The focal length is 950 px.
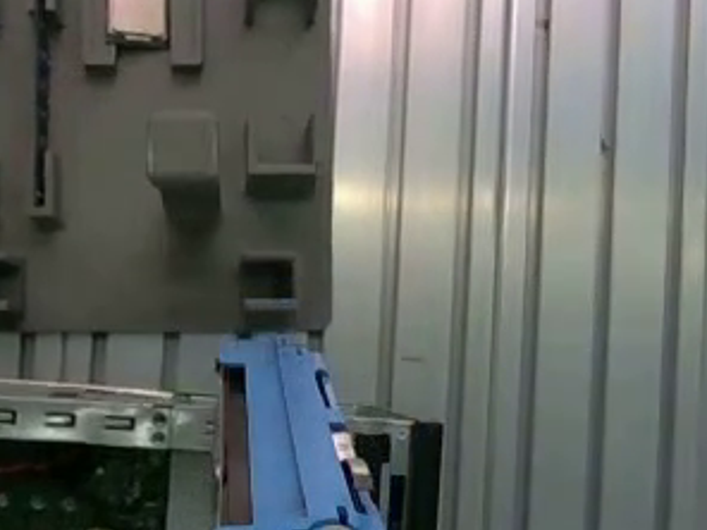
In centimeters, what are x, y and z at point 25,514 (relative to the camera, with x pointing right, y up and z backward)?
(-17.3, -13.2, -47.6)

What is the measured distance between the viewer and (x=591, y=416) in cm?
54.6

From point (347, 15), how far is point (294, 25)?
1.33 inches

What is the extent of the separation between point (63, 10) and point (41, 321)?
0.564 ft

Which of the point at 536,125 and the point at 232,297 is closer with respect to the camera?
the point at 232,297

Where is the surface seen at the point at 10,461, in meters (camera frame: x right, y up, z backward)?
(-0.181, -0.104, -0.478)

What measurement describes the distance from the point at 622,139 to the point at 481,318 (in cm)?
13.0

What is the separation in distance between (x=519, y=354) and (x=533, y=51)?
0.173m

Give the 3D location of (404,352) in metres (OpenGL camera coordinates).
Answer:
(0.028, -0.049, -0.536)

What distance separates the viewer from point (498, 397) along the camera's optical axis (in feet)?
1.773

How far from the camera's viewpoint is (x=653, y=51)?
1.884 ft

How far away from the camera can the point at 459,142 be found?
1.817 feet

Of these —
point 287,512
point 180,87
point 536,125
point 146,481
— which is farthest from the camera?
point 536,125

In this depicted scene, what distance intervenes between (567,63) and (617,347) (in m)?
0.164

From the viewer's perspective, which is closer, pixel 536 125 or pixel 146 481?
pixel 146 481

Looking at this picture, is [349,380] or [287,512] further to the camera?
[349,380]

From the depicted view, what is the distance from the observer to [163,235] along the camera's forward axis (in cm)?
51.5

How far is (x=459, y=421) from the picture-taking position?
536 millimetres

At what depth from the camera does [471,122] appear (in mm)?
556

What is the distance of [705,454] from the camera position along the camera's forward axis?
0.552m

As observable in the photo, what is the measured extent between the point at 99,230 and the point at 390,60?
7.50 inches

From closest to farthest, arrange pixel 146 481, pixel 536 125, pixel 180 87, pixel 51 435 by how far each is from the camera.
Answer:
pixel 51 435, pixel 146 481, pixel 180 87, pixel 536 125

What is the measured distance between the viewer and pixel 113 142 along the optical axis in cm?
51.7
